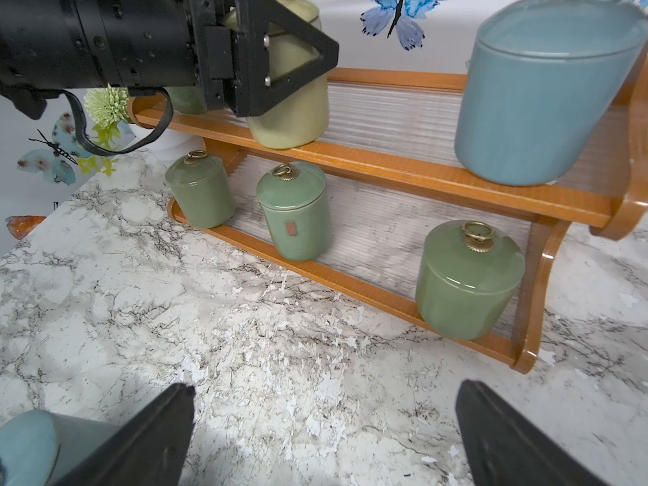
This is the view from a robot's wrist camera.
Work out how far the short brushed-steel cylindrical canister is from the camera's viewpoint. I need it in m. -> I'd need a view that shows the short brushed-steel cylindrical canister, and this one doesn't.
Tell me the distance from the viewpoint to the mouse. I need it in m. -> I can't see the mouse here.
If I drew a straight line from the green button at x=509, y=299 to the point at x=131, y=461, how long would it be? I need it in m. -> I'd need a view that shows the green button, and this one doesn't.
